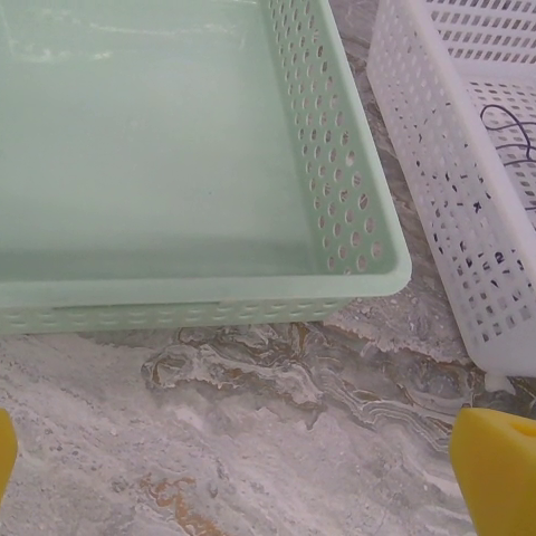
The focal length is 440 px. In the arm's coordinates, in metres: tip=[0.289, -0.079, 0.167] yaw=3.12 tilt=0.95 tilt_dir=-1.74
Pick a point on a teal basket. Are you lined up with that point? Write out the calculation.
Teal basket: pixel (84, 164)
Where the gripper would land if lowered straight down: (174, 474)
Gap right in the image ≈ -0.071 m
Gap up in the image ≈ 0.186 m
Image right, in the arm's axes = (cos(yaw), sin(yaw)) = (cos(3.12), sin(3.12)) = (-1.000, 0.022)
Image up, in the arm's axes = (-sin(yaw), cos(yaw)) = (-0.022, -1.000)
Move = gap right × image right + gap up × image up = -0.071 × (-1.000, 0.022) + 0.186 × (-0.022, -1.000) = (0.067, -0.188) m
New position = tip + move = (0.289, -0.079) + (0.067, -0.188) = (0.356, -0.267) m
Length of the move = √(0.067² + (-0.188)²) = 0.200 m
Lined up (within 0.02 m)? 0.200 ≥ 0.02, so no
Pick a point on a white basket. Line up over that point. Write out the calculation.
White basket: pixel (447, 58)
Where the gripper would land if lowered straight down: (174, 474)
Gap right in the image ≈ 0.133 m
Gap up in the image ≈ 0.208 m
Image right, in the arm's axes = (cos(yaw), sin(yaw)) = (cos(3.12), sin(3.12)) = (-1.000, 0.022)
Image up, in the arm's axes = (-sin(yaw), cos(yaw)) = (-0.022, -1.000)
Move = gap right × image right + gap up × image up = 0.133 × (-1.000, 0.022) + 0.208 × (-0.022, -1.000) = (-0.138, -0.205) m
New position = tip + move = (0.289, -0.079) + (-0.138, -0.205) = (0.151, -0.284) m
Length of the move = √((-0.138)² + (-0.205)²) = 0.247 m
Lined up before moving (within 0.02 m)? 0.247 ≥ 0.02, so no
